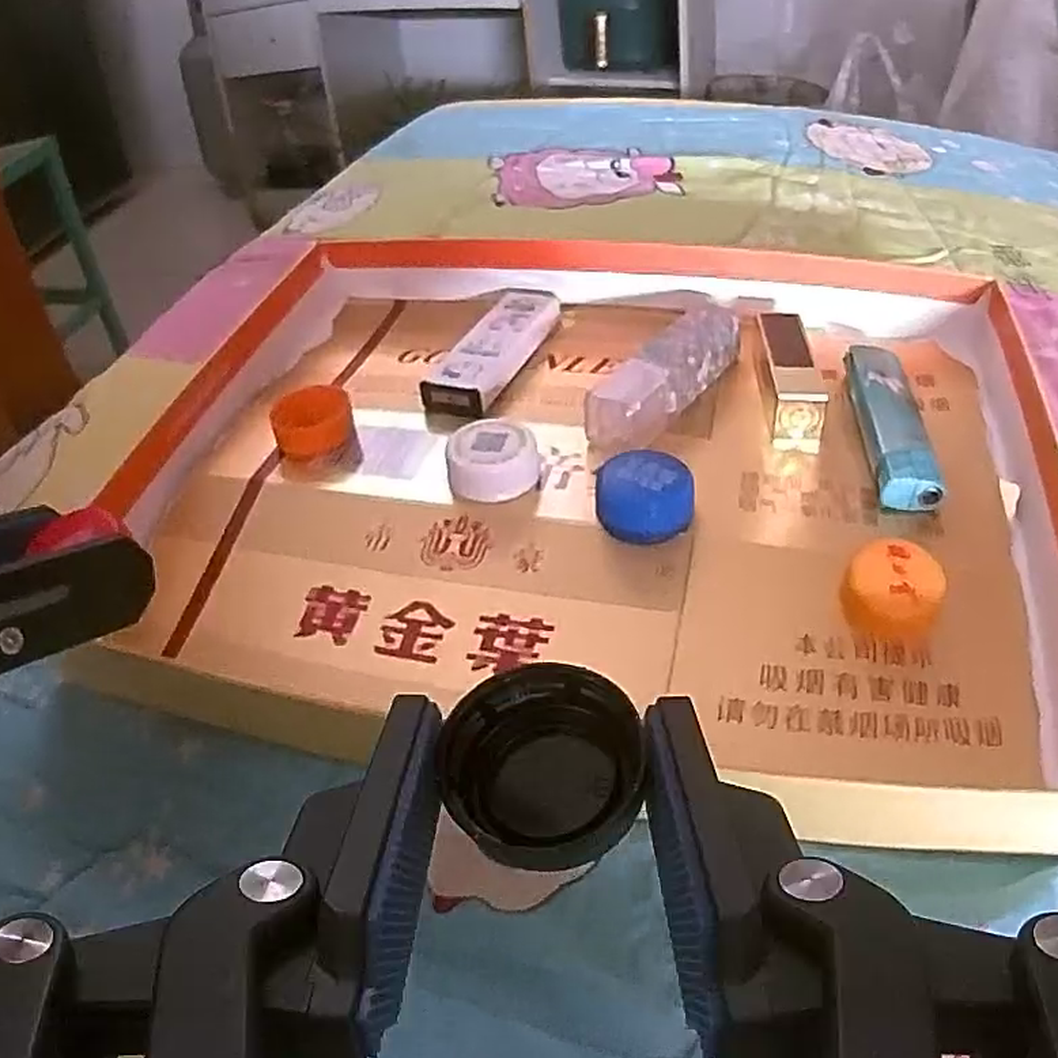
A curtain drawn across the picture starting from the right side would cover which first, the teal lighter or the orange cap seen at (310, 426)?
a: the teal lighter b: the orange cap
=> a
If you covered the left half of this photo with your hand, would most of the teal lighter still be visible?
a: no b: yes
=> b
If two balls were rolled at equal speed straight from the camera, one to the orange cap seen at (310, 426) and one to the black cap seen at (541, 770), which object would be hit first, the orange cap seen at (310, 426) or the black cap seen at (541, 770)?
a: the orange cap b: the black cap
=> b
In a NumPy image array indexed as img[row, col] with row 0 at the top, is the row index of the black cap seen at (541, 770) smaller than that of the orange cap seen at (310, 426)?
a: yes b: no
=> b
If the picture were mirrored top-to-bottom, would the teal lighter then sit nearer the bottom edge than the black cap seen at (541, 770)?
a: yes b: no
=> a
